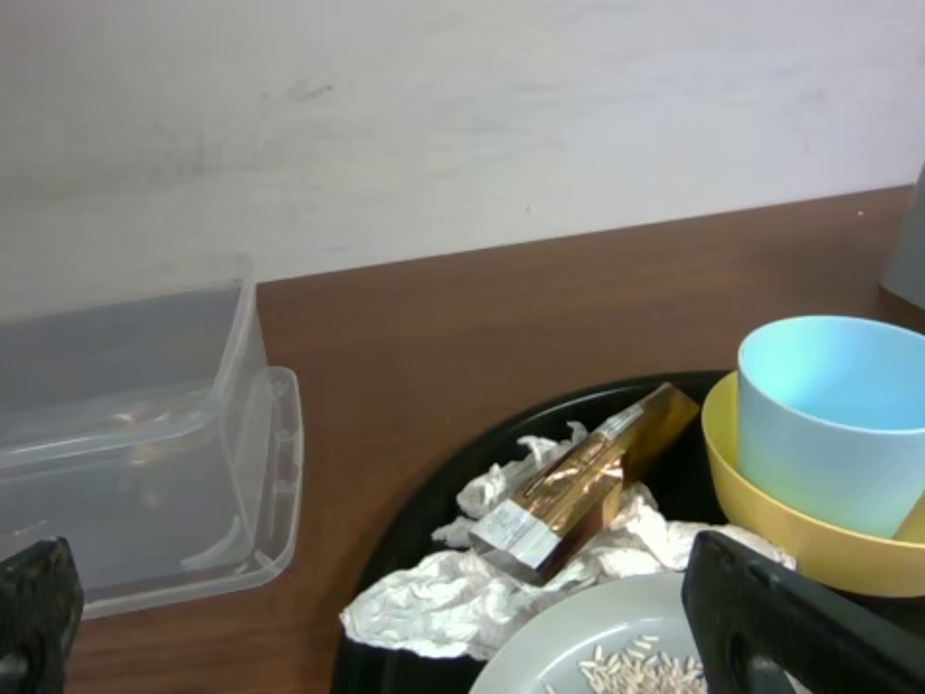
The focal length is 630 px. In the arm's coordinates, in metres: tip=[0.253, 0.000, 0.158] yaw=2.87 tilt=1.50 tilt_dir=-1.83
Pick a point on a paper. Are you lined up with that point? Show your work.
Paper: pixel (482, 579)
Where the gripper would land if lowered straight down: below the image
Error right in the image ~ 0.019 m
Error up in the image ~ 0.113 m
Image right, in the arm's axes = (cos(yaw), sin(yaw)) = (cos(2.87), sin(2.87)) = (-0.963, 0.268)
Image up, in the arm's axes = (-sin(yaw), cos(yaw)) = (-0.268, -0.963)
Move = error right * image right + error up * image up = 0.019 * (-0.963, 0.268) + 0.113 * (-0.268, -0.963) = (-0.049, -0.104) m
Target = tip + move = (0.253, 0.000) + (-0.049, -0.104) = (0.204, -0.104) m
Length of the move = sqrt((-0.049)**2 + (-0.104)**2) = 0.115 m
Lined up (within 0.02 m)? 0.115 >= 0.02, so no
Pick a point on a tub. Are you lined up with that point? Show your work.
Tub: pixel (39, 463)
Where the gripper would land if lowered straight down: below the image
Error right in the image ~ -0.150 m
Error up in the image ~ 0.124 m
Image right, in the arm's axes = (cos(yaw), sin(yaw)) = (cos(2.87), sin(2.87)) = (-0.963, 0.268)
Image up, in the arm's axes = (-sin(yaw), cos(yaw)) = (-0.268, -0.963)
Move = error right * image right + error up * image up = -0.150 * (-0.963, 0.268) + 0.124 * (-0.268, -0.963) = (0.111, -0.160) m
Target = tip + move = (0.253, 0.000) + (0.111, -0.160) = (0.364, -0.160) m
Length of the move = sqrt(0.111**2 + (-0.160)**2) = 0.195 m
Lined up (within 0.02 m)? 0.195 >= 0.02, so no
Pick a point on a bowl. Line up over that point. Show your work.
Bowl: pixel (791, 531)
Where the gripper would land if lowered straight down: below the image
Error right in the image ~ 0.142 m
Error up in the image ~ 0.111 m
Image right, in the arm's axes = (cos(yaw), sin(yaw)) = (cos(2.87), sin(2.87)) = (-0.963, 0.268)
Image up, in the arm's axes = (-sin(yaw), cos(yaw)) = (-0.268, -0.963)
Move = error right * image right + error up * image up = 0.142 * (-0.963, 0.268) + 0.111 * (-0.268, -0.963) = (-0.166, -0.069) m
Target = tip + move = (0.253, 0.000) + (-0.166, -0.069) = (0.087, -0.069) m
Length of the move = sqrt((-0.166)**2 + (-0.069)**2) = 0.180 m
Lined up to begin with (within 0.02 m)? 0.180 >= 0.02, so no
